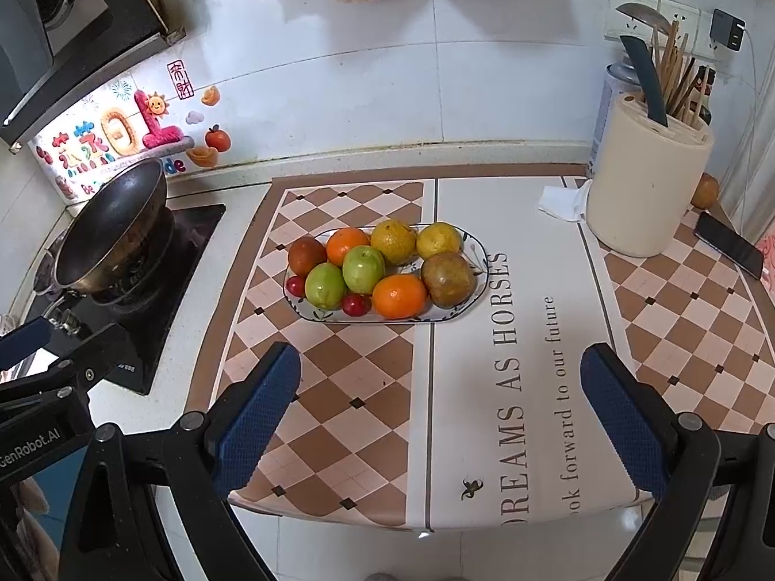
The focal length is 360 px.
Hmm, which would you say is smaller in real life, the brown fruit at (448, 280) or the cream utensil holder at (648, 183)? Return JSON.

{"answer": "brown fruit"}

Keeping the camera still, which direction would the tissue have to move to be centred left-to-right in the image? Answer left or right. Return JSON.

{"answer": "left"}

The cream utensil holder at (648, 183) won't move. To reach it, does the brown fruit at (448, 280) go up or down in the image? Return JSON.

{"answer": "up"}

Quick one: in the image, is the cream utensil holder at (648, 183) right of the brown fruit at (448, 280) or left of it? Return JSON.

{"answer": "right"}

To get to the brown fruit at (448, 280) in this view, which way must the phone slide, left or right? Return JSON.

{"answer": "left"}

